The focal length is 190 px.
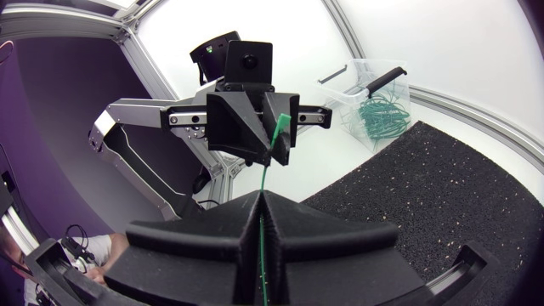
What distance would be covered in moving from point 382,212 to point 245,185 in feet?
1.547

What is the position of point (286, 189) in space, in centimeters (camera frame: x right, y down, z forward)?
(6.3, 12.5, 51.9)

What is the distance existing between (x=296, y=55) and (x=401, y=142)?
18.95 inches

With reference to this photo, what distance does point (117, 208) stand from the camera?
978mm

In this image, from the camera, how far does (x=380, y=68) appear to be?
0.428 m

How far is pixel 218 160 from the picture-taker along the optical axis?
2.468ft

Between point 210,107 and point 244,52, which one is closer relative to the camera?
point 210,107

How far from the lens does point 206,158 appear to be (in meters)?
0.742

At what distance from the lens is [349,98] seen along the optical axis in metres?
0.340

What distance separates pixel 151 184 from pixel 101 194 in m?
1.015

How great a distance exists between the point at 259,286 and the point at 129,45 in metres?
0.855

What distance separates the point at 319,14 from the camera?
60.3 centimetres

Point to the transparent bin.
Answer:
[373,97]

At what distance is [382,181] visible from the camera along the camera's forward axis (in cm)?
33.2

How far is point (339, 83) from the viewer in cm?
71.7

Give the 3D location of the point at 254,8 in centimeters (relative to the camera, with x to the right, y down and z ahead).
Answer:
(-3.4, -49.0, 58.0)

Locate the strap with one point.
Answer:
[261,223]

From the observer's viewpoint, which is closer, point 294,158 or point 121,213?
point 294,158

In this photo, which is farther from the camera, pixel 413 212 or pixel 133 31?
pixel 133 31
